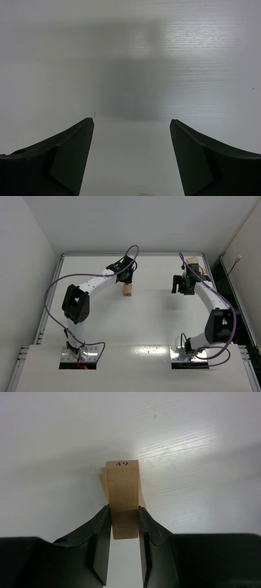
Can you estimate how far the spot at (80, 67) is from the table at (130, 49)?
8.4 cm
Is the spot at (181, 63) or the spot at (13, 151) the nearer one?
the spot at (181, 63)
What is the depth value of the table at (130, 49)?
23.3 cm
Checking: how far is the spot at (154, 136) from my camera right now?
28.0 cm
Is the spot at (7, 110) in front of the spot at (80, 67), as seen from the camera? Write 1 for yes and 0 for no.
0
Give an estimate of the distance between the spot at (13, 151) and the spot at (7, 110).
9.5 cm
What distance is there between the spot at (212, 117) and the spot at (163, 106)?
8.0 cm
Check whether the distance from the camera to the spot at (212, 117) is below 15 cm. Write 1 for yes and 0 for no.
0
